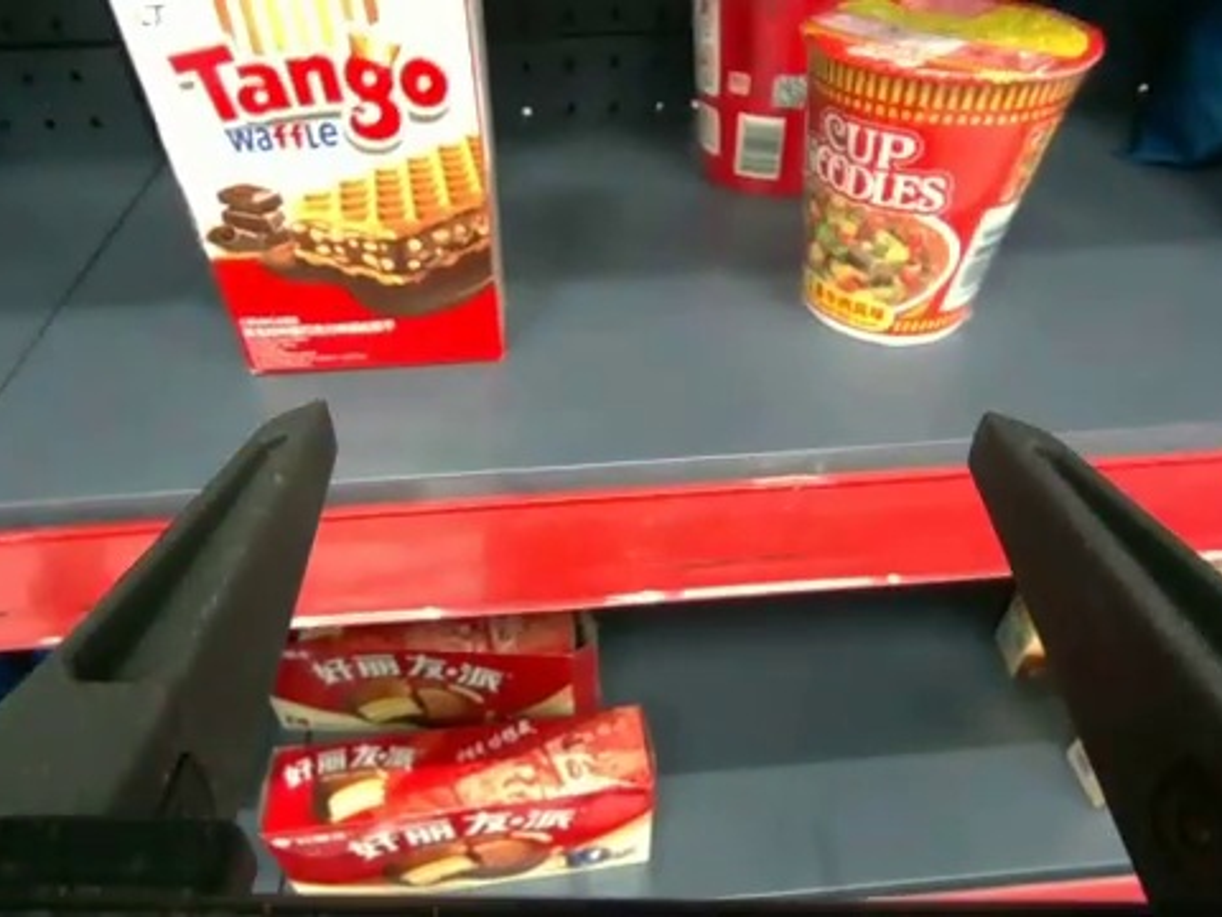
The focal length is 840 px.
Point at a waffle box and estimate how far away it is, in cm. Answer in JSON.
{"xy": [350, 179], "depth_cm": 27.0}
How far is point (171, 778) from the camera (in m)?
0.075
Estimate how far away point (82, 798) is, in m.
0.065
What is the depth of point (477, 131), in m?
0.265
